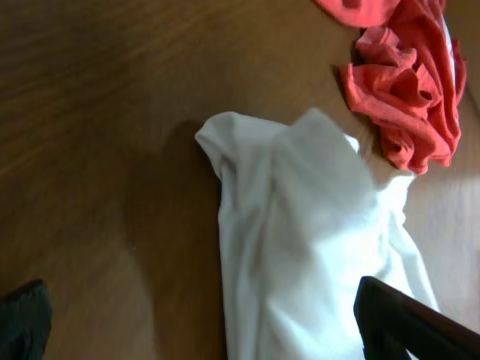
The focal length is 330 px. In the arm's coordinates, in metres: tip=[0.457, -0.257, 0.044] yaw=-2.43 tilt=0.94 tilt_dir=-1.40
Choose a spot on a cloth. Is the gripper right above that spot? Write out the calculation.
Cloth: pixel (267, 154)
Where the gripper would land: (131, 291)
Error right in the picture: about 0.060 m
Error up in the picture: about 0.068 m
Picture right, in the arm's axes = (cos(yaw), sin(yaw)) = (cos(-2.43), sin(-2.43)) = (-0.757, -0.653)
Picture up, in the arm's axes = (-sin(yaw), cos(yaw)) = (0.653, -0.757)
Move = error right * picture right + error up * picture up = 0.060 * (-0.757, -0.653) + 0.068 * (0.653, -0.757) = (-0.001, -0.091) m
Target = tip + move = (0.457, -0.257) + (-0.001, -0.091) = (0.456, -0.348) m
Length of the move = sqrt((-0.001)^2 + (-0.091)^2) = 0.091 m
Lined up (within 0.02 m)? 0.091 >= 0.02, so no
